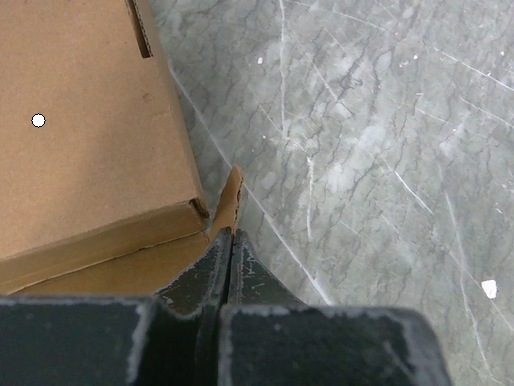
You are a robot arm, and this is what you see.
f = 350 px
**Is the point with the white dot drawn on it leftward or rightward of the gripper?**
left

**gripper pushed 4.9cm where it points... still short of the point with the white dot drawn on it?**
no

